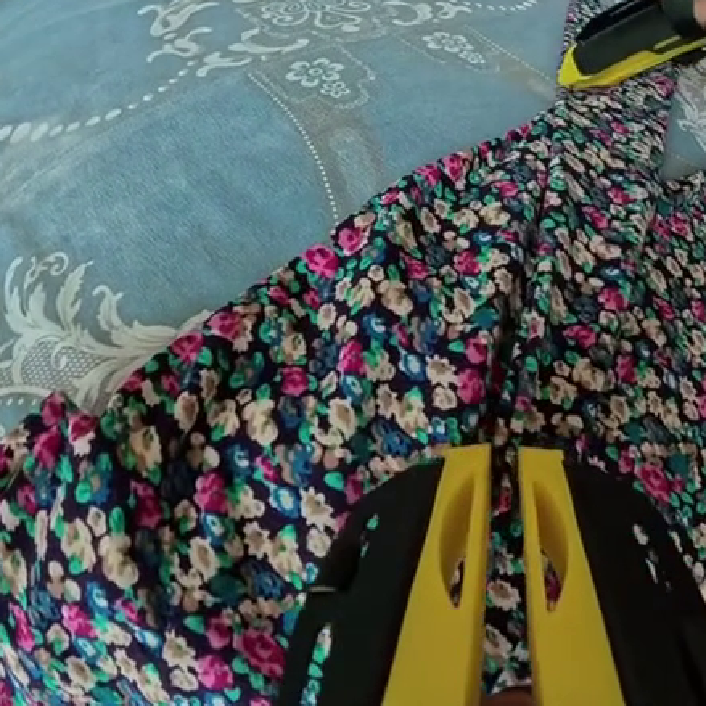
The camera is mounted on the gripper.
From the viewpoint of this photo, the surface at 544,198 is 24.0 centimeters away.
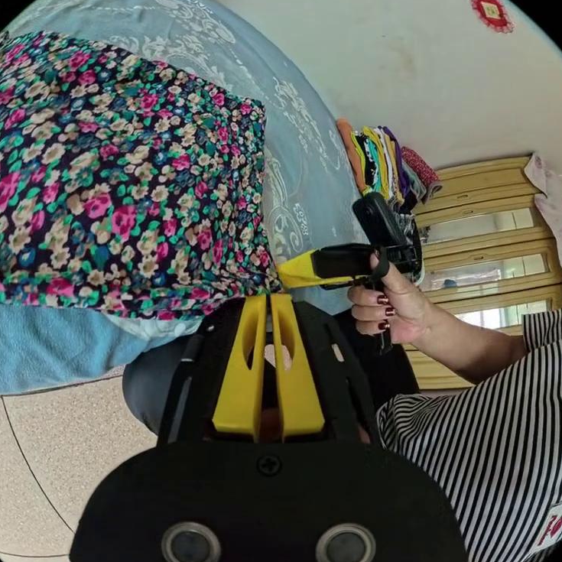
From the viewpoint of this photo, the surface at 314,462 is 4.3 centimeters away.
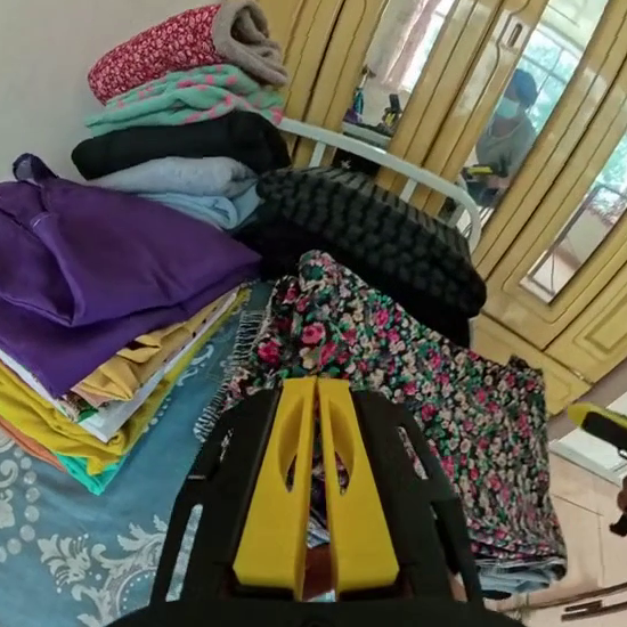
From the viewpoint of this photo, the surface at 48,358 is 17.3 centimeters away.
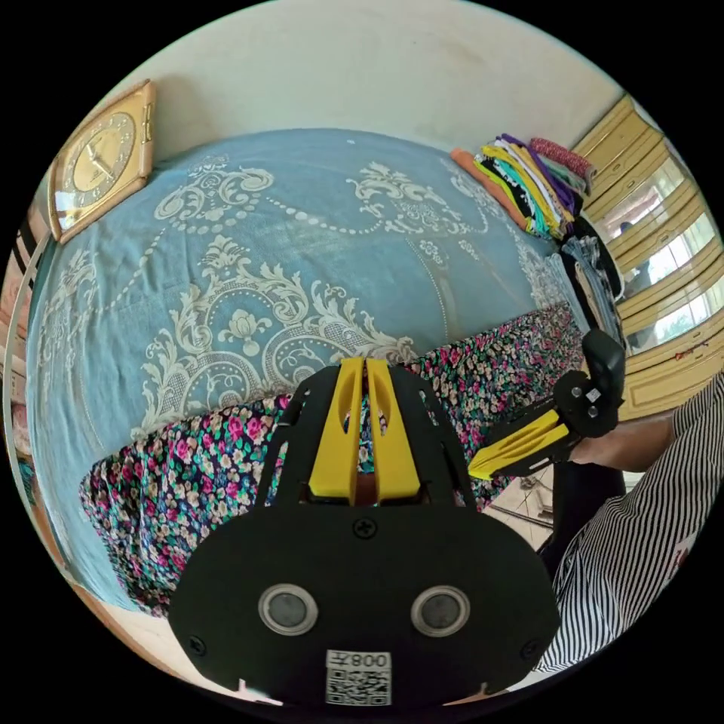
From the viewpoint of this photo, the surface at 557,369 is 36.6 centimeters away.
